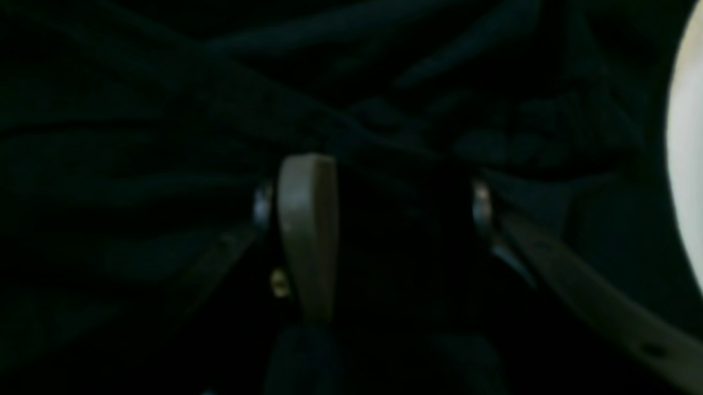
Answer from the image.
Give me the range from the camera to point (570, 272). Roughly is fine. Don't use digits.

seven centimetres

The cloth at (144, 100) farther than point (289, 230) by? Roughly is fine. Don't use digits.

four centimetres

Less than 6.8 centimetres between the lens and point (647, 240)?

no

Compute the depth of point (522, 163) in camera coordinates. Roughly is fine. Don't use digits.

twelve centimetres

